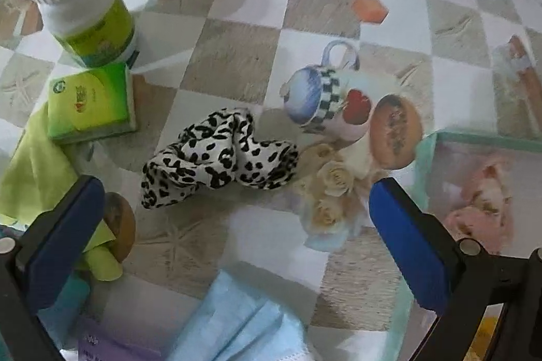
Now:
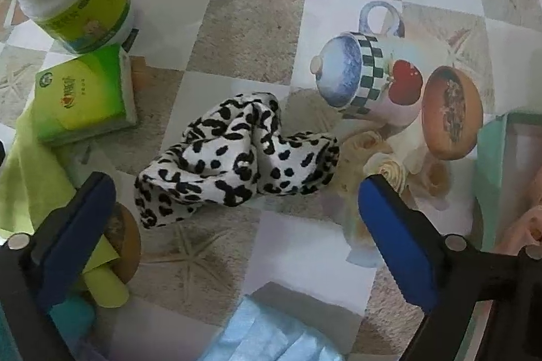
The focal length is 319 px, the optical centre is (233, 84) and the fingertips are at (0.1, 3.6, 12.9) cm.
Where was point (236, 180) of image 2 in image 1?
[220, 167]
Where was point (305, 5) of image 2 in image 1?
[279, 41]
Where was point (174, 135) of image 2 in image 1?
[169, 138]
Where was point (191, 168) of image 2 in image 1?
[187, 159]
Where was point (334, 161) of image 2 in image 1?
[294, 163]
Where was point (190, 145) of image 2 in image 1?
[186, 142]
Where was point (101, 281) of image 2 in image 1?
[99, 259]
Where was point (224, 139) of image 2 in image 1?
[212, 139]
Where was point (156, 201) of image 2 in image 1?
[157, 184]
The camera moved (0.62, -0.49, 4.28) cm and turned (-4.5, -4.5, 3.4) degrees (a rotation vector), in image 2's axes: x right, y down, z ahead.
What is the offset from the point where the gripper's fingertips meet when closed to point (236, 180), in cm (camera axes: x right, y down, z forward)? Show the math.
In image 1: (220, 167)
Lens distortion: small
Corrected for the turn = (220, 167) rotated by (4.5, 4.5, -3.4) degrees = (249, 141)
Disparity in y = 141 - 180 = -39 px
Pixels from centre = 141 - 84 = 57 px
Depth = (focal length * move down - pixels from centre * move ahead) / disparity = (319 * (-0.49) - 57 * 4.28) / (-39) = (-156.31 - 243.96) / (-39) = -400.27 / (-39) = 10.3 cm
Right of the camera = (x - centre x) * depth / focal length = (236 - 233) * 10.3 / 319 = 0.1 cm
Down from the camera = (y - centre y) * depth / focal length = (180 - 84) * 10.3 / 319 = 3.1 cm
From the fingertips = (right, down, depth) - fingertips = (0.1, 3.1, 10.3) - (0.1, 3.6, 12.9) = (0.0, -0.5, -2.6) cm
Between the fingers? maybe
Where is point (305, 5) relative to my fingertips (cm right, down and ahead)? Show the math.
In image 1: (279, 41)
Lens distortion: small
Corrected for the turn = (279, 41) rotated by (4.5, 4.5, -3.4) degrees = (302, 11)
Disparity in y = 11 - 5 = 6 px, too small to triangulate
Depth by eye ≈ 18.8 cm
Right of the camera ≈ 4.4 cm
Down from the camera ≈ -4.9 cm
From the fingertips = (right, down, depth) - fingertips = (4.4, -4.9, 18.8) - (0.1, 3.6, 12.9) = (4.3, -8.5, 5.9) cm
Between the fingers? no
